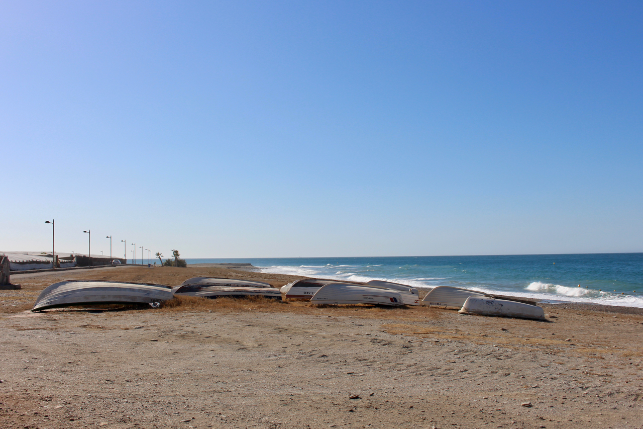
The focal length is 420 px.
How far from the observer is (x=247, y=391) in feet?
15.2

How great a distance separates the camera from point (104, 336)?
7.70 metres

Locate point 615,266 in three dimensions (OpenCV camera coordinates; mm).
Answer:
(48605, 8551, 69688)

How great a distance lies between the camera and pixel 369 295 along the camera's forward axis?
47.1 feet

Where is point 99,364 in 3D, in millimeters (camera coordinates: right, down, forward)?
(-2899, 1963, 5512)

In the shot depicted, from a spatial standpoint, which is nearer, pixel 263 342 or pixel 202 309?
pixel 263 342

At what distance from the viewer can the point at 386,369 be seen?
580 centimetres

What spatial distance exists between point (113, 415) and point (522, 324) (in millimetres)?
11132

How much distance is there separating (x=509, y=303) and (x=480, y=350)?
7255mm

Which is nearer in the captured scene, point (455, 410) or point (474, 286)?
point (455, 410)

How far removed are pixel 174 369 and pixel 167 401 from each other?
4.42 ft

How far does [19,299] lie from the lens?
14.5 m

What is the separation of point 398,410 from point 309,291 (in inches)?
478

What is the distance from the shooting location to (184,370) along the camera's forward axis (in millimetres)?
5410

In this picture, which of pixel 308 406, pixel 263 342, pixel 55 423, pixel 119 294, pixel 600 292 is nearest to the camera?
pixel 55 423

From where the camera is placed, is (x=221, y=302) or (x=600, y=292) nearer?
(x=221, y=302)

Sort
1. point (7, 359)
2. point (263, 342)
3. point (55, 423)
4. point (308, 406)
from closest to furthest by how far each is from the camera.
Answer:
point (55, 423)
point (308, 406)
point (7, 359)
point (263, 342)

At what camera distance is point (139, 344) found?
23.0ft

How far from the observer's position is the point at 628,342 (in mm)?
9867

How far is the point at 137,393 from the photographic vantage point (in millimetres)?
4348

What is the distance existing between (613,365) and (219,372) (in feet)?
19.7

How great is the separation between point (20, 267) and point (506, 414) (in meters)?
55.2

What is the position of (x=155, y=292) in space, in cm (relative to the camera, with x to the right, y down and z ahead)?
(-507, 238, 1291)
